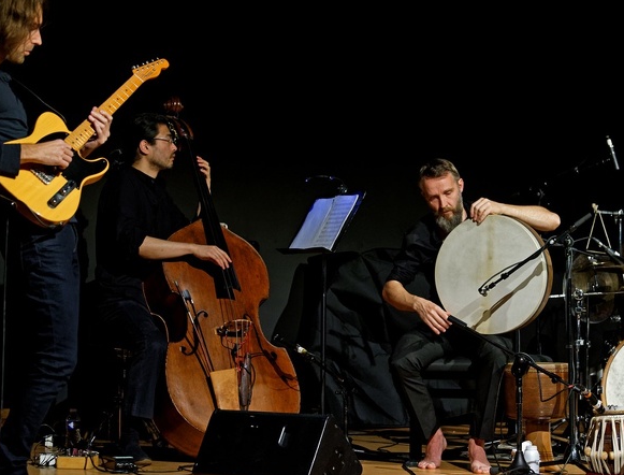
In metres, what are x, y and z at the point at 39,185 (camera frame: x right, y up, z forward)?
(-0.79, 0.15, 2.74)

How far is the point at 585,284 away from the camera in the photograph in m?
5.51

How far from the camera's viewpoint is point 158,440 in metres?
5.05

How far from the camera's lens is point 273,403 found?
4.20 metres

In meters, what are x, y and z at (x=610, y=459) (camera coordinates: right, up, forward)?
(1.14, -0.85, 3.66)

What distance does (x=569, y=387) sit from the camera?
403 centimetres

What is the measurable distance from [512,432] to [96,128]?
10.7ft

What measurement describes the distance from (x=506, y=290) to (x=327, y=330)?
5.65ft

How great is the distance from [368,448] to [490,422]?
938 mm

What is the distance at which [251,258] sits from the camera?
4.42 m

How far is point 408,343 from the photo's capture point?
14.4 feet

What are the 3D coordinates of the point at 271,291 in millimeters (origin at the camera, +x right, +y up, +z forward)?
(-256, -340, 5948)

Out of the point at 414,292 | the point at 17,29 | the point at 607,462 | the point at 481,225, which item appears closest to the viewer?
the point at 17,29

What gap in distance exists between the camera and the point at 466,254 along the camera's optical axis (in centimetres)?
435

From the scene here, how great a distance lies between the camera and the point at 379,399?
569 cm

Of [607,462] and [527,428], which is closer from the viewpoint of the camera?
[607,462]

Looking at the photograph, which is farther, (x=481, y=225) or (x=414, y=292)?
(x=414, y=292)

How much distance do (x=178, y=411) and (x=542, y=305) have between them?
5.33ft

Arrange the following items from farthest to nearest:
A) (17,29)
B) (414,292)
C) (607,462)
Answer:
(414,292) > (607,462) > (17,29)

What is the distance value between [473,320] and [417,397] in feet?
1.39

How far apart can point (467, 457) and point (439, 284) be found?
87cm

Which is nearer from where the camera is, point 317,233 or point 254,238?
point 317,233

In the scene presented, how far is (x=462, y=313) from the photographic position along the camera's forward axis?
4309mm
